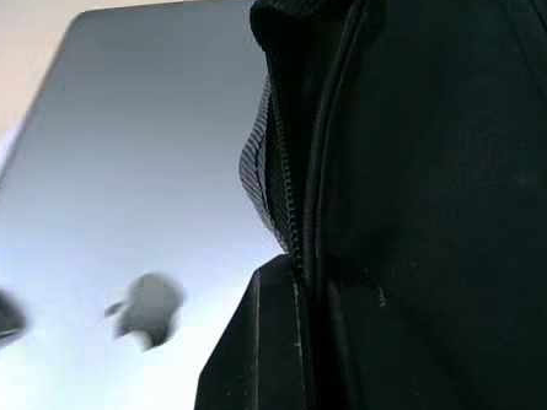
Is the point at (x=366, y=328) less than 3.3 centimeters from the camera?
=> No.
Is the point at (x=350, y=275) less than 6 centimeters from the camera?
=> No.
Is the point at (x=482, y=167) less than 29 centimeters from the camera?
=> Yes.
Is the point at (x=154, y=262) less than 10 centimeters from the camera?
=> No.
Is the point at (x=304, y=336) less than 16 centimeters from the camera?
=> Yes.
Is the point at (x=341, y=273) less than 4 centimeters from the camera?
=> No.
